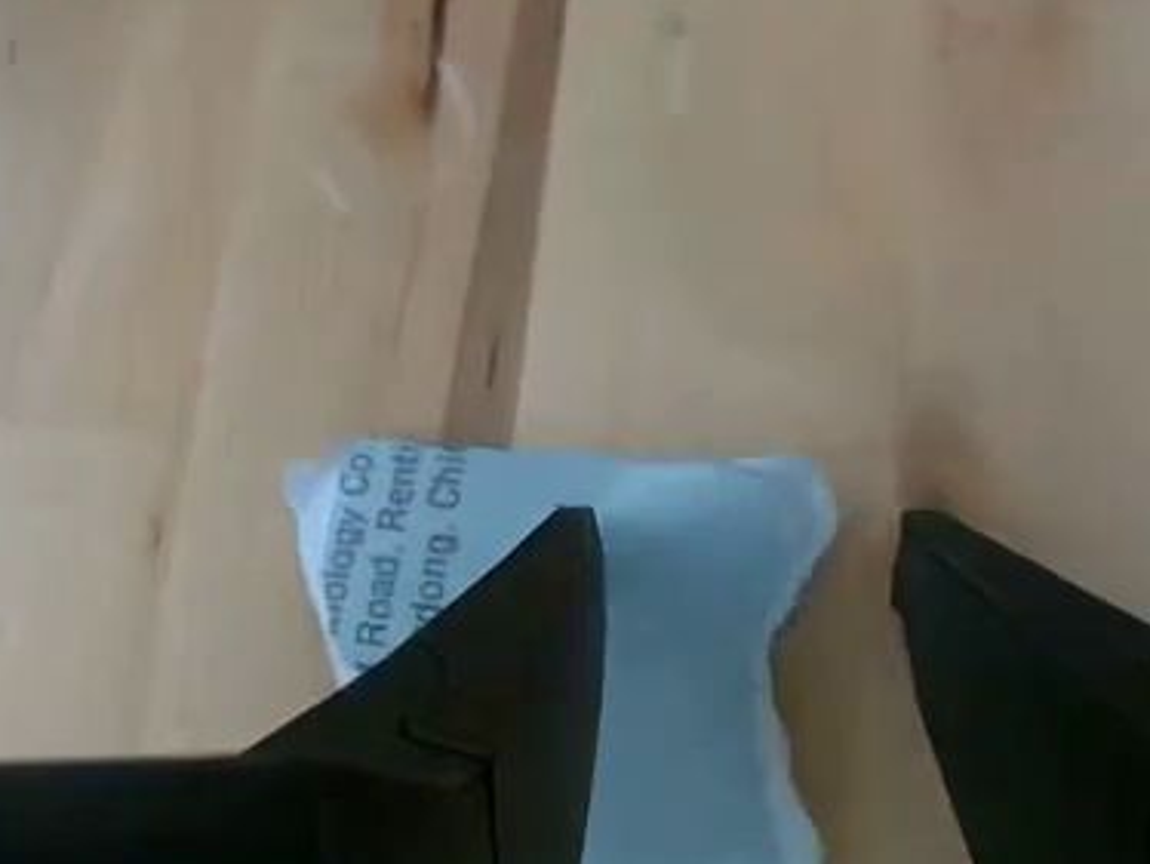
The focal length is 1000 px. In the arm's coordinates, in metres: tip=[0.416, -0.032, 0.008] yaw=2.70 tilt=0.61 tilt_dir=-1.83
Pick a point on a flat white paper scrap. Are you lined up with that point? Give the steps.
Flat white paper scrap: pixel (671, 625)
Where the gripper would land if lowered straight down: (765, 558)
Offset right in the picture ≈ -0.011 m
Offset up in the picture ≈ -0.007 m
Picture right, in the arm's axes = (cos(yaw), sin(yaw)) = (cos(2.70), sin(2.70)) = (-0.904, 0.427)
Picture up, in the arm's axes = (-sin(yaw), cos(yaw)) = (-0.427, -0.904)
Move = offset right × picture right + offset up × picture up = -0.011 × (-0.904, 0.427) + (-0.007) × (-0.427, -0.904) = (0.013, 0.002) m
New position = tip + move = (0.416, -0.032) + (0.013, 0.002) = (0.429, -0.030) m
Length of the move = √(0.013² + 0.002²) = 0.013 m
Lined up (within 0.02 m)? 0.013 < 0.02, so yes
